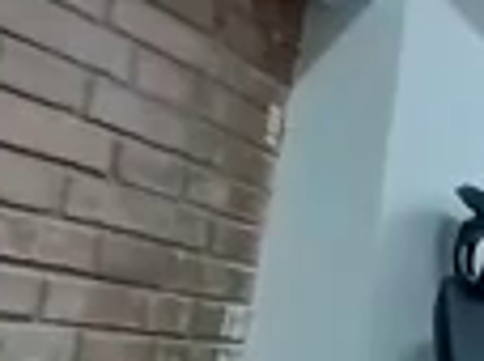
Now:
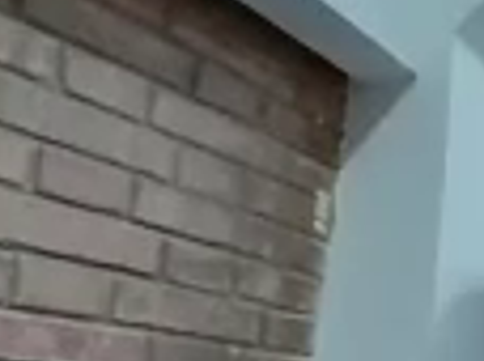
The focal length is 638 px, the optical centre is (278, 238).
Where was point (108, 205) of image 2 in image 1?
[63, 101]
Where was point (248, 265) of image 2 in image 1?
[198, 172]
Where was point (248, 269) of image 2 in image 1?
[198, 176]
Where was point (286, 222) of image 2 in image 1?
[237, 133]
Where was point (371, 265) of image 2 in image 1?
[318, 180]
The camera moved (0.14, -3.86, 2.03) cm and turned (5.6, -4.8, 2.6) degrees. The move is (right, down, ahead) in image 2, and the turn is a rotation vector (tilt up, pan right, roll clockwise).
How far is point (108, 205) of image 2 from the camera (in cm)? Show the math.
In image 1: (63, 101)
Lens distortion: too large to triangulate
Depth ≈ 70.5 cm
